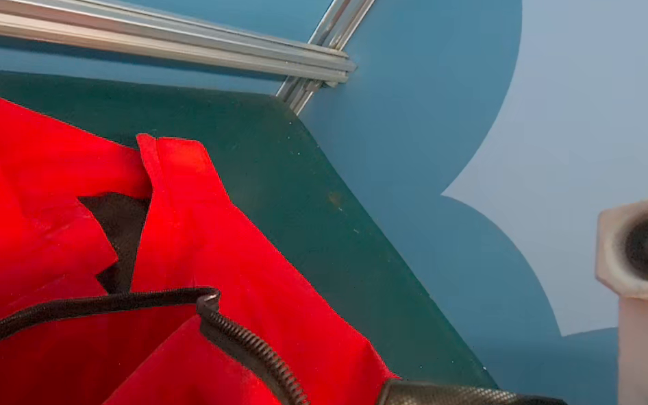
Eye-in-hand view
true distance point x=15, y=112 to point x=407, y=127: 0.468 meters
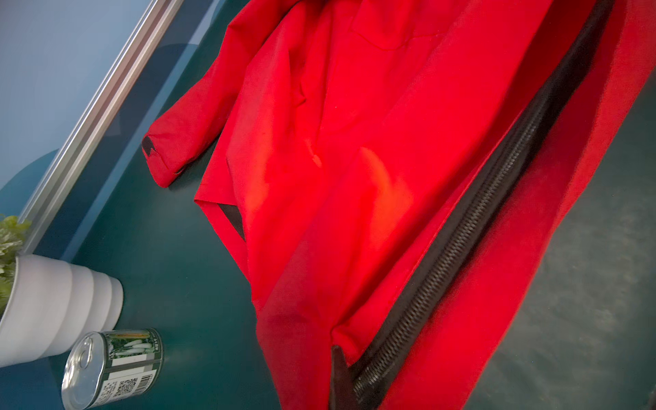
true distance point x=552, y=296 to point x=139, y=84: 0.636 meters
